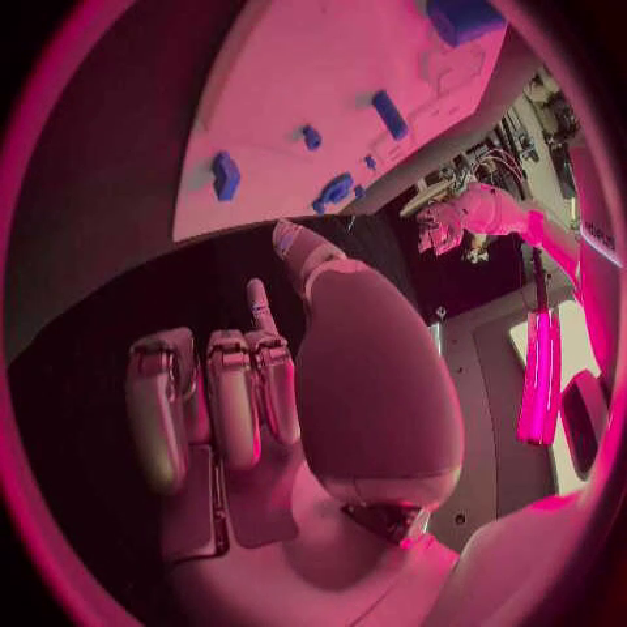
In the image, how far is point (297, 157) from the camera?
0.159 m

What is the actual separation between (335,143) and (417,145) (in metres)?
0.227

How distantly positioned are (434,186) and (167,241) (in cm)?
182.5

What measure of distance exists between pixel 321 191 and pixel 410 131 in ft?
0.543

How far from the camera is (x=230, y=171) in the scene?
100 mm

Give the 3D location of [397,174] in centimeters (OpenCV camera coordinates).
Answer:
(23.5, -29.2, 37.8)

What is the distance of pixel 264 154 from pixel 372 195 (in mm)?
436

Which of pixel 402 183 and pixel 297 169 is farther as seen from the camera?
pixel 402 183

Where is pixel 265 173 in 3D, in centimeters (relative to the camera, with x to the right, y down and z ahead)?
(-4.3, -11.3, 15.5)

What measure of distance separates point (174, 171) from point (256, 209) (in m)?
0.125

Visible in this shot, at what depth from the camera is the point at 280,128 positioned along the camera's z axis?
10.0 centimetres

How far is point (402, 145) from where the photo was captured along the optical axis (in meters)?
0.222

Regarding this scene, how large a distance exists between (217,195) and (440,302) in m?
3.005

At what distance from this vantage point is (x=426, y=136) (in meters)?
0.218

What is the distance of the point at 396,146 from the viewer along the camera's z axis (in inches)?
8.55

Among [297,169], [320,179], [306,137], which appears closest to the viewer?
[306,137]

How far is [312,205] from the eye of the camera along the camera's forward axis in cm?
29.4

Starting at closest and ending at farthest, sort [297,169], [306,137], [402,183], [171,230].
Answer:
[306,137] < [171,230] < [297,169] < [402,183]

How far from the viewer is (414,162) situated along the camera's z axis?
1.125ft

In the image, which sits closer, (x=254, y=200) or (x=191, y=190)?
(x=191, y=190)

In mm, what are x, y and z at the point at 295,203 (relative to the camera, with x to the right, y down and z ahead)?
(-20, -138, 258)

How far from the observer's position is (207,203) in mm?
140

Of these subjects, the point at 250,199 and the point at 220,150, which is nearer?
the point at 220,150
